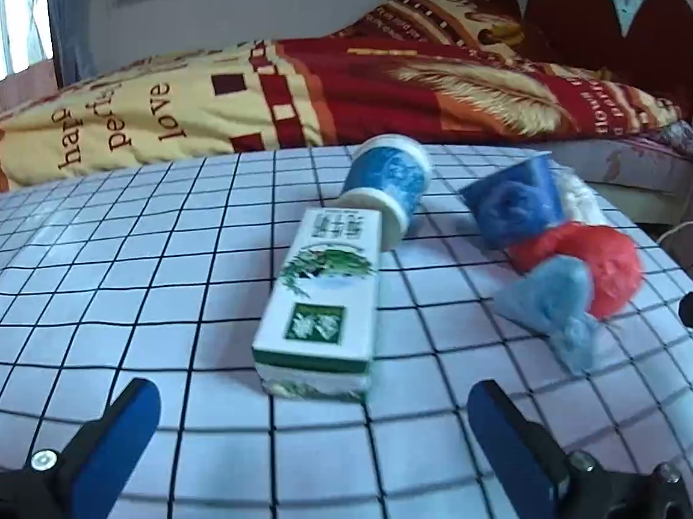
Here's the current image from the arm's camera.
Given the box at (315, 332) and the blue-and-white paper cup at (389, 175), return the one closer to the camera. The box.
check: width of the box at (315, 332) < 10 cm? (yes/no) Yes.
